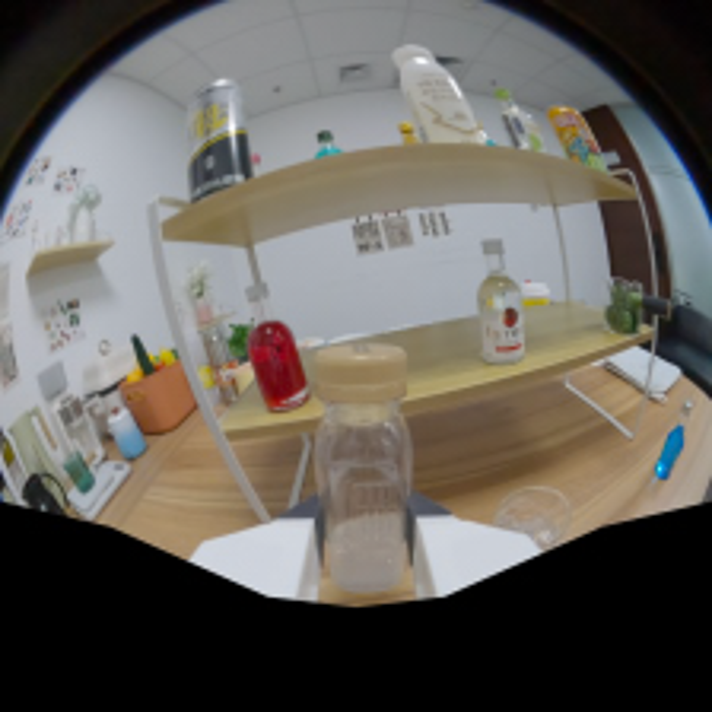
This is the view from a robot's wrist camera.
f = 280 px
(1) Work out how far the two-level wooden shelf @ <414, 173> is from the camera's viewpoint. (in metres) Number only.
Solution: 0.171
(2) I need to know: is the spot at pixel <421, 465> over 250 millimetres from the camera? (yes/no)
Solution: Yes.
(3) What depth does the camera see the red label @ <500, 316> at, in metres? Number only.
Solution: 0.186
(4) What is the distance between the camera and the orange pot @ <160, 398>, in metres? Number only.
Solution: 0.541
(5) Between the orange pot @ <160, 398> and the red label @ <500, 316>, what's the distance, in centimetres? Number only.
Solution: 69.0
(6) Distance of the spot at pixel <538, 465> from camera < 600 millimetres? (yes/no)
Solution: Yes.
